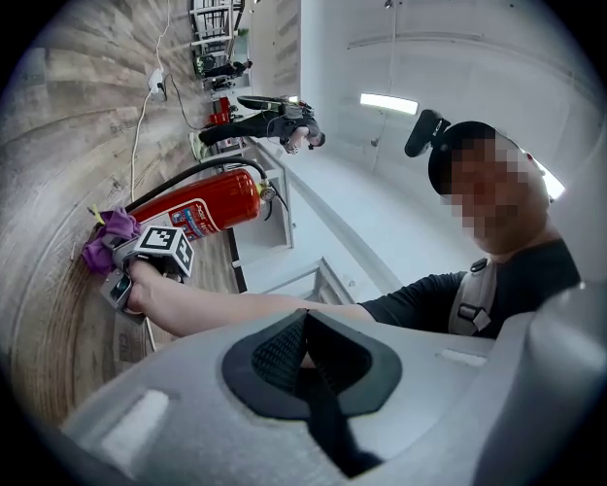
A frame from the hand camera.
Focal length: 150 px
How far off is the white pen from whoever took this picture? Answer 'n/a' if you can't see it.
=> n/a
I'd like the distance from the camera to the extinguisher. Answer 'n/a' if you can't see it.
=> The depth of the extinguisher is 0.25 m.
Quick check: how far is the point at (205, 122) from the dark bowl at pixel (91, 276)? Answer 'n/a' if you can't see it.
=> n/a
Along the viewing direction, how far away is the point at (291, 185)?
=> The photo places the point at (291, 185) at a depth of 2.73 m.
